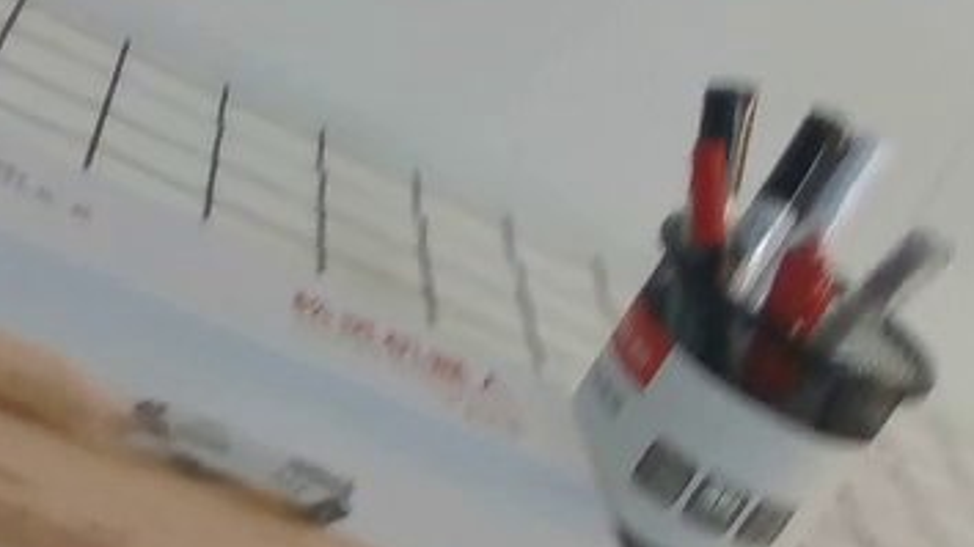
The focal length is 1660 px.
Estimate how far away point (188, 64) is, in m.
0.756
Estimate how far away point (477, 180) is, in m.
0.782
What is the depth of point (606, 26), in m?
0.746
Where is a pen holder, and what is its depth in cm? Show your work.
Position in the image: (722, 427)
Edges: (583, 380), (825, 505)
Span in pixels = sqrt((825 - 583)^2 + (505 - 380)^2) = 272 px
Real span: about 7.9 cm
Depth = focal length * real span / span in pixels = 1660 * 7.9 / 272 = 48.2 cm
